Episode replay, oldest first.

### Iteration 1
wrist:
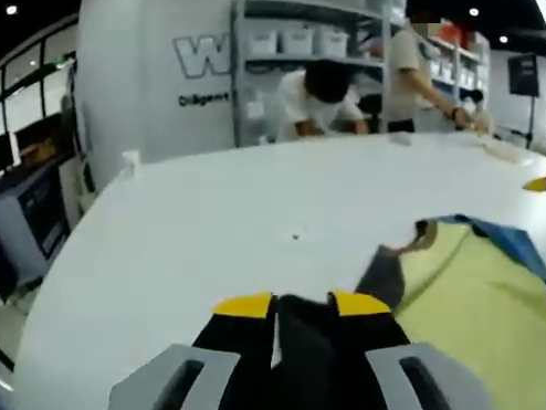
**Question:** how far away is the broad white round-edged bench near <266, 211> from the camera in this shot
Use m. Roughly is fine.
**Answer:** 0.46 m.

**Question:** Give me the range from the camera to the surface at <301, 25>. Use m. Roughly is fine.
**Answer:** 2.10 m.

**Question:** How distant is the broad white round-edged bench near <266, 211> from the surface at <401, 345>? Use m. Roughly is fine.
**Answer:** 0.40 m.


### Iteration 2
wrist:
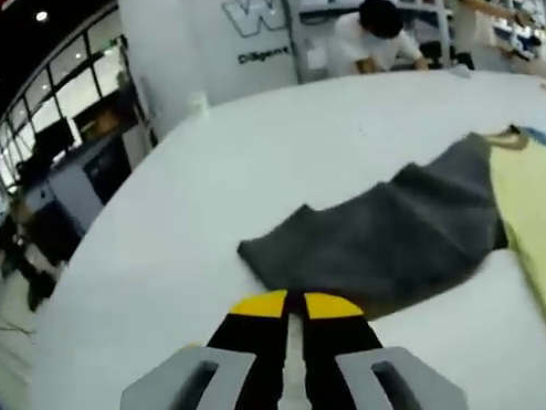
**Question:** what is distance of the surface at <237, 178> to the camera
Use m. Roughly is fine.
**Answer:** 0.32 m.

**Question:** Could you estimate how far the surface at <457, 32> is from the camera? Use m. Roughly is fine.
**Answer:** 0.78 m.

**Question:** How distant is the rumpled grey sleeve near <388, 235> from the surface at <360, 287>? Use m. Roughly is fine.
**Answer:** 0.05 m.

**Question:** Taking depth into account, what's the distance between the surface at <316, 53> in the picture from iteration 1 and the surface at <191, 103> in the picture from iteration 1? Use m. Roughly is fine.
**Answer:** 1.36 m.

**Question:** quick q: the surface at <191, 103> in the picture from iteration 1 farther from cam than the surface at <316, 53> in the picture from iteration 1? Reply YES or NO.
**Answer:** YES.


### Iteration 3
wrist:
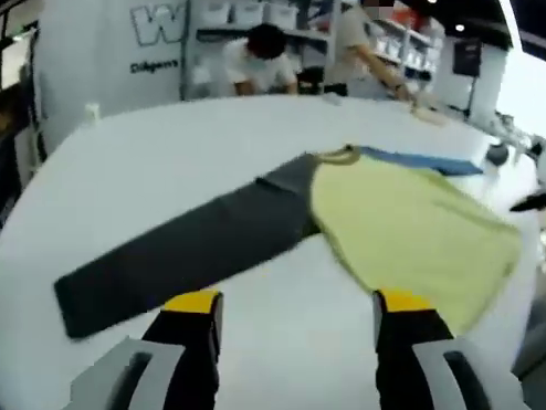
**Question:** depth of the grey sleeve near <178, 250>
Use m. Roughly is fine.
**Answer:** 0.24 m.

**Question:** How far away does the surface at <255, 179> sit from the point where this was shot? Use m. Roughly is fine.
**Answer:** 0.37 m.


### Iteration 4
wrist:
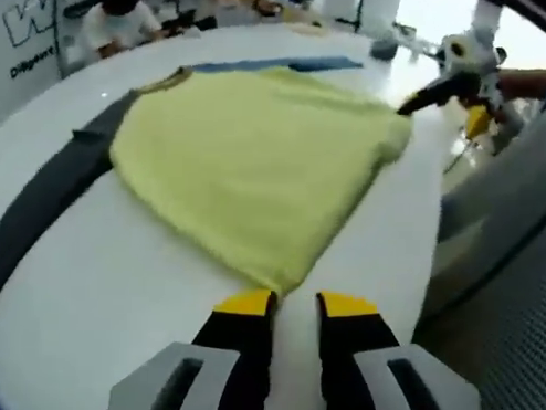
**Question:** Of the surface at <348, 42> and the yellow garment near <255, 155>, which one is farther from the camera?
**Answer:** The surface at <348, 42>.

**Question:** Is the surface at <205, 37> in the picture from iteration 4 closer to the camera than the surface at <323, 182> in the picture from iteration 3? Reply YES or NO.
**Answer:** NO.


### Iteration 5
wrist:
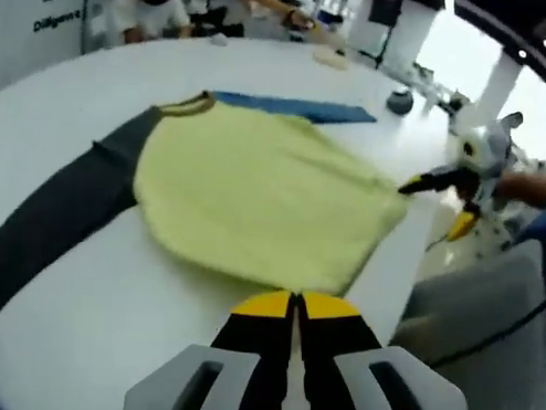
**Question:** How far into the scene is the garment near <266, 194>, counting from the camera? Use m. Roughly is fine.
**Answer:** 0.29 m.

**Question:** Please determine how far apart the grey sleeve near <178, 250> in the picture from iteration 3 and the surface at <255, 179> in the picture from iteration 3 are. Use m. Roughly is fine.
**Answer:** 0.18 m.

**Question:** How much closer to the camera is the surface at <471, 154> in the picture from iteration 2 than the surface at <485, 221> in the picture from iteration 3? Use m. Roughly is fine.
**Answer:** 0.09 m.


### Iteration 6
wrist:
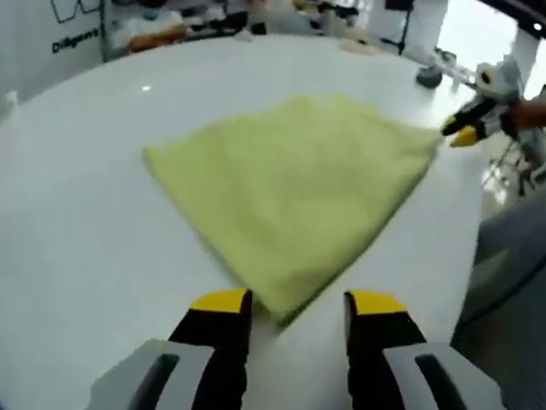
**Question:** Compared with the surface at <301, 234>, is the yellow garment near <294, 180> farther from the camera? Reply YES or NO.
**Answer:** YES.

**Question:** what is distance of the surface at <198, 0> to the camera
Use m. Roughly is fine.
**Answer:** 1.84 m.

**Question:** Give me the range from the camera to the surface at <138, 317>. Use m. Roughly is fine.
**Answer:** 0.12 m.

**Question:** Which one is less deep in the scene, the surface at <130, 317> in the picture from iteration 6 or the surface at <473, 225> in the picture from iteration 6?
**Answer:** The surface at <130, 317> in the picture from iteration 6.

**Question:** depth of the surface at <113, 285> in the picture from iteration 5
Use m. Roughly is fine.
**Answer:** 0.17 m.

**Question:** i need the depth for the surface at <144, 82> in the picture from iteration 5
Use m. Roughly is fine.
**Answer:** 0.45 m.

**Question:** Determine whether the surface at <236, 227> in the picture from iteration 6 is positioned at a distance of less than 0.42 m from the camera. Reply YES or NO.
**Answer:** YES.

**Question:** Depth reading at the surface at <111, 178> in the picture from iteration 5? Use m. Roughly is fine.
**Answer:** 0.24 m.

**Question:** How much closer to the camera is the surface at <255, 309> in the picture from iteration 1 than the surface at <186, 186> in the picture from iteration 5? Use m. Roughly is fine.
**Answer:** 0.17 m.

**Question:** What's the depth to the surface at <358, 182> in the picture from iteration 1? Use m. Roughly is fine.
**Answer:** 0.55 m.

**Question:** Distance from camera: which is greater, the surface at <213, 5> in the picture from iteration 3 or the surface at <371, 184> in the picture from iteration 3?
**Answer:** The surface at <213, 5> in the picture from iteration 3.

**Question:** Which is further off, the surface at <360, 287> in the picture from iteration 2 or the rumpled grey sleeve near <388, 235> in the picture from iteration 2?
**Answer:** The rumpled grey sleeve near <388, 235> in the picture from iteration 2.

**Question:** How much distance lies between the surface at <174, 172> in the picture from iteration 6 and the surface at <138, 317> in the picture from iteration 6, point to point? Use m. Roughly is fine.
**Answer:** 0.14 m.

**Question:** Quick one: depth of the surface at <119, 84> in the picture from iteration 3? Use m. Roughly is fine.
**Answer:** 1.84 m.

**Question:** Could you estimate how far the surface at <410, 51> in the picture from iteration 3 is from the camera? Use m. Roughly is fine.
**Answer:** 2.79 m.

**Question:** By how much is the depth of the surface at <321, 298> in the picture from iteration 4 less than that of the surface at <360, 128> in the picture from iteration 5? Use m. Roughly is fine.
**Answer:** 0.43 m.

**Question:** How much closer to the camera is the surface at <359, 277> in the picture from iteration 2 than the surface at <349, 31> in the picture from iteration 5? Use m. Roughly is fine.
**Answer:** 3.64 m.

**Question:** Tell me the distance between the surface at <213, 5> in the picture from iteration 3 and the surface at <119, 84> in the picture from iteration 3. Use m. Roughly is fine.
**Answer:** 1.25 m.

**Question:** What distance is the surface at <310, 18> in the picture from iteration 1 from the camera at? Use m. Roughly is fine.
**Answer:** 1.98 m.

